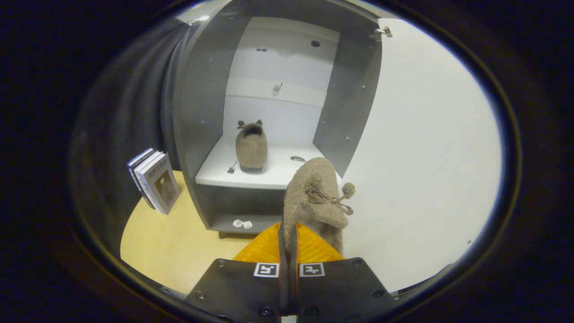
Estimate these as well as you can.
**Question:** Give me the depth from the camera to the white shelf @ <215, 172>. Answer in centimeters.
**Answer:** 25.8 centimeters

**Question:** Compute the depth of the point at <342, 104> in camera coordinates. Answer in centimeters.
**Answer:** 35.3 centimeters

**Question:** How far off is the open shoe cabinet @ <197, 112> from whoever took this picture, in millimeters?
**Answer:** 210 millimeters

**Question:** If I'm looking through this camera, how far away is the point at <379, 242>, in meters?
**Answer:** 0.200 meters

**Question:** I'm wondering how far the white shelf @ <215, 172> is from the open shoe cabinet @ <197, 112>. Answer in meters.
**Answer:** 0.138 meters

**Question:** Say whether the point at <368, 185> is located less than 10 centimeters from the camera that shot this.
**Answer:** nope

